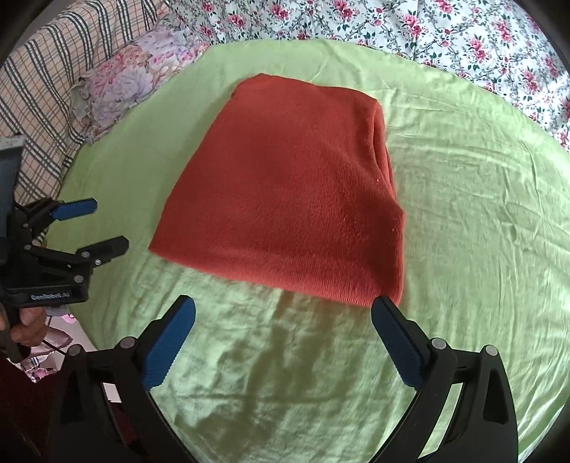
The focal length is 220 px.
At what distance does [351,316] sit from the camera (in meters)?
0.161

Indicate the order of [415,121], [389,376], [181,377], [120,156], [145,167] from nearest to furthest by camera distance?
[389,376]
[181,377]
[415,121]
[145,167]
[120,156]

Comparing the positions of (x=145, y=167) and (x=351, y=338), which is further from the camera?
(x=145, y=167)

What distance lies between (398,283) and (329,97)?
25.1 centimetres

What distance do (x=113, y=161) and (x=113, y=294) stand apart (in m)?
0.291

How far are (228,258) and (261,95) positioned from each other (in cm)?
24.1

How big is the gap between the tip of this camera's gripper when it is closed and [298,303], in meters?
0.059

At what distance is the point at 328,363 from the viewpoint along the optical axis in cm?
14.5

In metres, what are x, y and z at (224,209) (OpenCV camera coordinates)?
(-0.053, -0.024, 0.194)

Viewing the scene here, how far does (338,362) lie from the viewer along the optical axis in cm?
14.4

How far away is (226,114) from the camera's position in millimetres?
252

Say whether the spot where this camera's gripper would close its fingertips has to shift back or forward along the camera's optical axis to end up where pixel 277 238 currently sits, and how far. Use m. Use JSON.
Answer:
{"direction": "forward", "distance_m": 0.044}

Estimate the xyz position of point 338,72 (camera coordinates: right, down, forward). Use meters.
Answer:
(0.098, -0.290, 0.303)

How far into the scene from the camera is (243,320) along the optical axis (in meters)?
0.183

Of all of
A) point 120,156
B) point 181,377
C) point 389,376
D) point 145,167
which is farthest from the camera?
point 120,156

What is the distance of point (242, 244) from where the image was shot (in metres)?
0.176

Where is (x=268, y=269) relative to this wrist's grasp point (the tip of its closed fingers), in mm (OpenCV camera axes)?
(-12, -11, 35)

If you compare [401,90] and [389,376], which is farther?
[401,90]

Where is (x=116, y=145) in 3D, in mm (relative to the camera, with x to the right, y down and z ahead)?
(-375, -203, 359)

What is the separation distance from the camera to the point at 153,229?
0.779ft

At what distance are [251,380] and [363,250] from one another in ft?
0.457

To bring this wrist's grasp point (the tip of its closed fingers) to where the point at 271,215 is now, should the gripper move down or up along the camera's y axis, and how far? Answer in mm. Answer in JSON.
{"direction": "up", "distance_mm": 53}

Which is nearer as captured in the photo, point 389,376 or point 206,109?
point 389,376

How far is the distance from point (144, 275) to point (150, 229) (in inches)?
2.39

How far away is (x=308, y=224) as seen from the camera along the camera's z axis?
6.92 inches

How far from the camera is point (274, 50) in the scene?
359mm

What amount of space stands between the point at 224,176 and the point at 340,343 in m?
0.186
